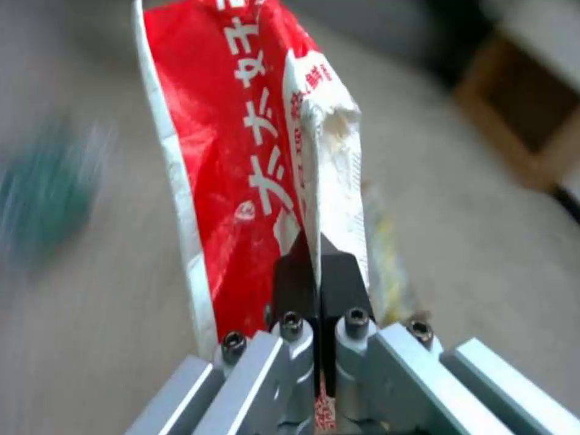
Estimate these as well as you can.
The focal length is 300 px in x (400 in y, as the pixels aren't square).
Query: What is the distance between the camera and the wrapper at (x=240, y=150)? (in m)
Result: 0.156 m
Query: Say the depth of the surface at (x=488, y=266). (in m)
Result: 0.600 m
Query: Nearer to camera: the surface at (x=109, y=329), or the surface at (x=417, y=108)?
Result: the surface at (x=109, y=329)
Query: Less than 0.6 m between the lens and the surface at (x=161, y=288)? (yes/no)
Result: yes
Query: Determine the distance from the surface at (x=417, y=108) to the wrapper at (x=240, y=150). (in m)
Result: 0.933 m
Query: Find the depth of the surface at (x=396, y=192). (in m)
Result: 0.571 m
